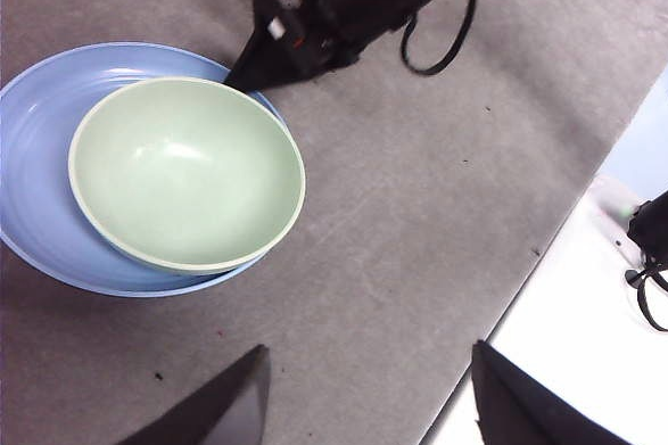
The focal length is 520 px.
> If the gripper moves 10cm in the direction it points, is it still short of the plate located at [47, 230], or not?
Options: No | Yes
Yes
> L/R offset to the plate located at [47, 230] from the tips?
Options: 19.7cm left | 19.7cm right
19.7cm left
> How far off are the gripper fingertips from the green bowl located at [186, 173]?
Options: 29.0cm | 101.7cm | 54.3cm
29.0cm
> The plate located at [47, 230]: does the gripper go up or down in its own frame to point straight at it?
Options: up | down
down
